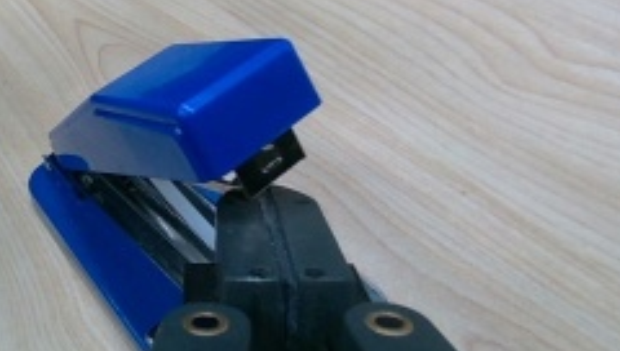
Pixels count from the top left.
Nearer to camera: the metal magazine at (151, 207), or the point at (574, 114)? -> the metal magazine at (151, 207)
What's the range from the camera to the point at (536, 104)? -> approx. 0.216 metres
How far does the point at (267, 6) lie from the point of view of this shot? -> approx. 0.266 metres
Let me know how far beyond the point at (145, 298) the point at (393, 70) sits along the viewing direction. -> approx. 0.080 metres
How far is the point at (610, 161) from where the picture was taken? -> approx. 0.197 metres
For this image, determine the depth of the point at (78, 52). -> approx. 0.250 metres
